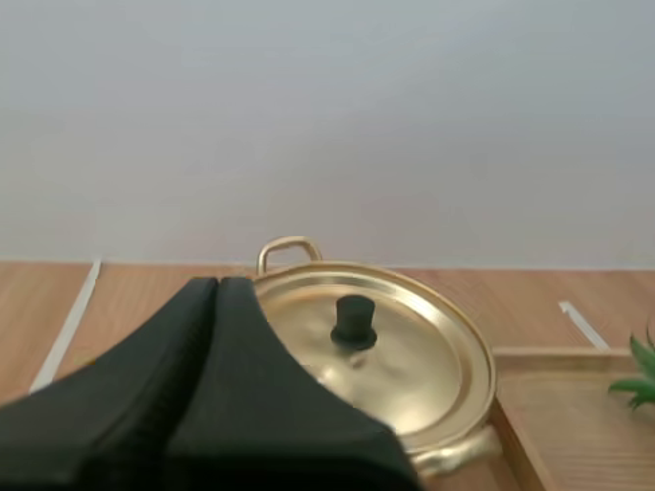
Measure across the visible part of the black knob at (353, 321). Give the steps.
Actual span ≈ 3.1 cm
Opposite edges: (353, 295), (353, 349)
Span in the image = 349 - 295 = 54 px
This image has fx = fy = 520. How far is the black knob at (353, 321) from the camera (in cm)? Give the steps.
Distance from the camera = focal length * actual span / span in the image = 520 * 3.1 / 54 = 29.9 cm
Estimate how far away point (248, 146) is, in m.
0.486
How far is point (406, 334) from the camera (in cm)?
33.1
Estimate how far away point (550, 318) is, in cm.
47.0
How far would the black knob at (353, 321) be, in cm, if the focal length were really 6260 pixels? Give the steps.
Distance from the camera = focal length * actual span / span in the image = 6260 * 3.1 / 54 = 359.4 cm
